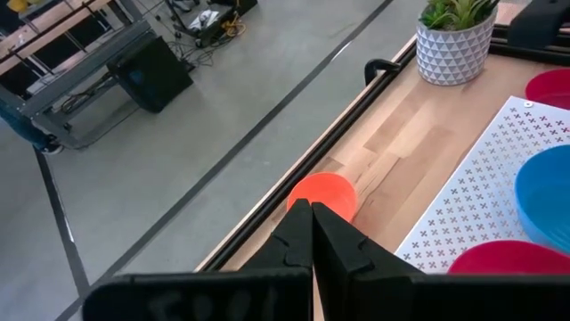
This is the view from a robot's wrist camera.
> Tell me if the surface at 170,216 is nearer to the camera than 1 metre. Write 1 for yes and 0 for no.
0
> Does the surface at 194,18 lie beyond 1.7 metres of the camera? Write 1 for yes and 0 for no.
1
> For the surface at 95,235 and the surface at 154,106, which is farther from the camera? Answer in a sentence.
My answer is the surface at 154,106.
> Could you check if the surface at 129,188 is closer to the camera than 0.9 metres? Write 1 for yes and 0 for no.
0
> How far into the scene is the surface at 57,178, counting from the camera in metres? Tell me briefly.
2.5 metres, roughly.
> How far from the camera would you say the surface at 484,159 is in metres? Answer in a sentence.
It's 0.3 metres away.
